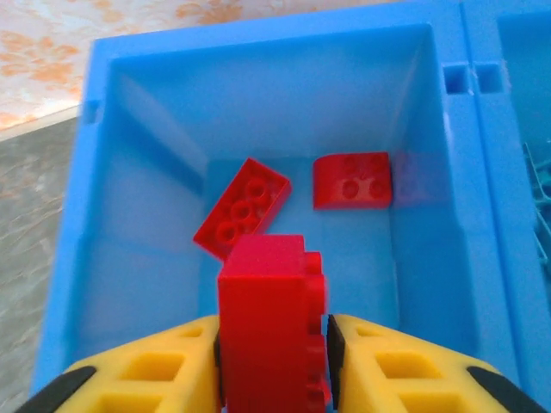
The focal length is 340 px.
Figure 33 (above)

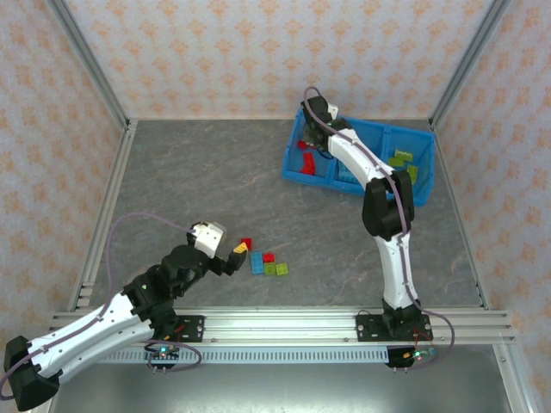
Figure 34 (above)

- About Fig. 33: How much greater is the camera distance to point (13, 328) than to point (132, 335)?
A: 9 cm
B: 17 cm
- A
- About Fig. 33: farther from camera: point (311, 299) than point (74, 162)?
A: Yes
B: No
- B
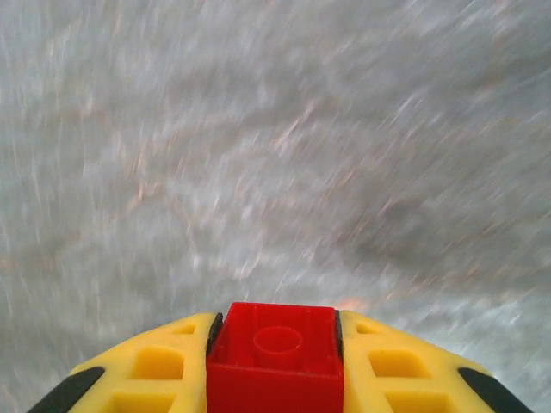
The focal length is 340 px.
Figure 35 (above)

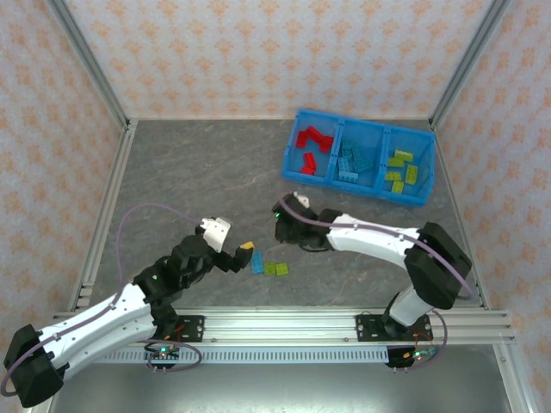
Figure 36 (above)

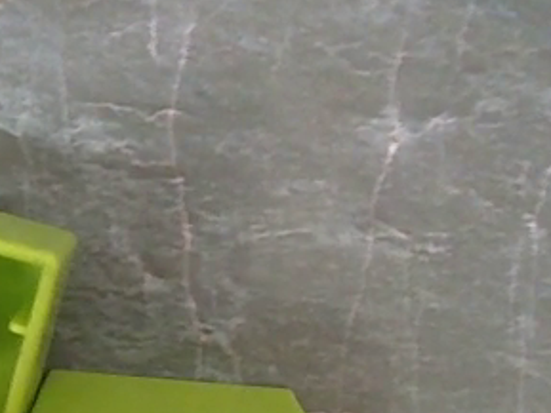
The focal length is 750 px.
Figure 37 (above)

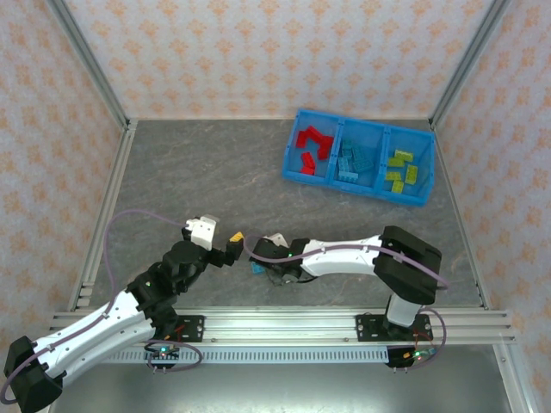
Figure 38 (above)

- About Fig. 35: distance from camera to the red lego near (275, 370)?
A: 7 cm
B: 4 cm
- A
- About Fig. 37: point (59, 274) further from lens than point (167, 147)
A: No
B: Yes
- A
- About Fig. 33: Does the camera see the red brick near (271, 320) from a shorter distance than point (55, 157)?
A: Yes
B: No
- A
